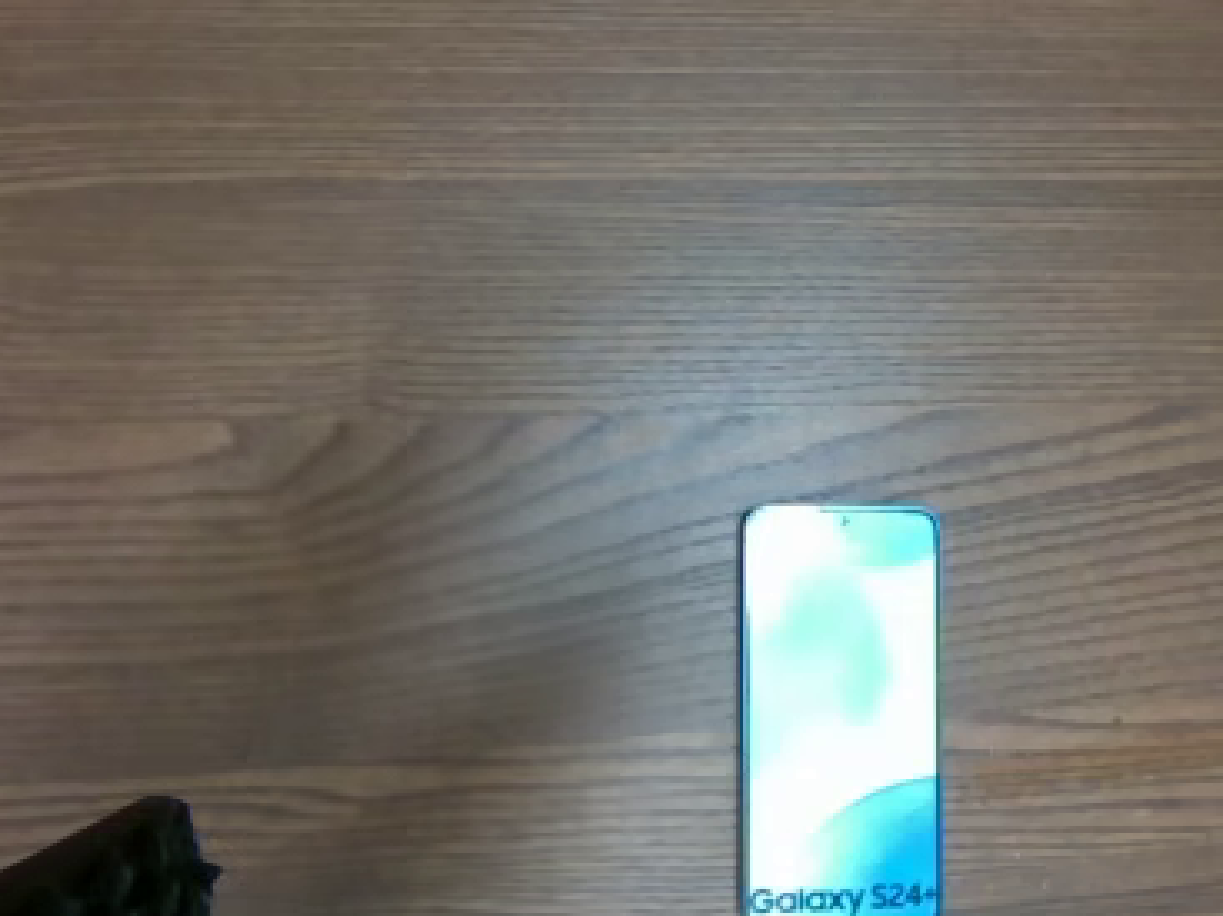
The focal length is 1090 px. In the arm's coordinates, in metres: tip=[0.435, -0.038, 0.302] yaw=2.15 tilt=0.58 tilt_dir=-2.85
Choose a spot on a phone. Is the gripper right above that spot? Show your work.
Phone: pixel (841, 561)
Spot straight below the gripper: (571, 648)
Offset right in the image ≈ 0.099 m
Offset up in the image ≈ 0.033 m
Image right, in the arm's axes = (cos(yaw), sin(yaw)) = (cos(2.15), sin(2.15)) = (-0.547, 0.837)
Image up, in the arm's axes = (-sin(yaw), cos(yaw)) = (-0.837, -0.547)
Move = offset right × image right + offset up × image up = 0.099 × (-0.547, 0.837) + 0.033 × (-0.837, -0.547) = (-0.082, 0.065) m
New position = tip + move = (0.435, -0.038) + (-0.082, 0.065) = (0.353, 0.027) m
Length of the move = √((-0.082)² + 0.065²) = 0.105 m
Lined up (within 0.02 m)? 0.105 ≥ 0.02, so no
